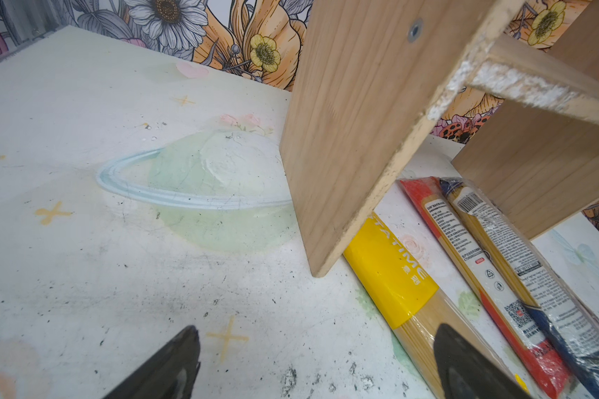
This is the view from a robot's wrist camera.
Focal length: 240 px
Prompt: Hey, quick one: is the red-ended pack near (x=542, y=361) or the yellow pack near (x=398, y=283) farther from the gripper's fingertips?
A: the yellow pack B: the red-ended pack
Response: B

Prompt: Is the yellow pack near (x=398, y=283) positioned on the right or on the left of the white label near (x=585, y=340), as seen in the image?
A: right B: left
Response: B

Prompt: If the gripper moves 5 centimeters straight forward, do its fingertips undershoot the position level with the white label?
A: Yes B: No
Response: A

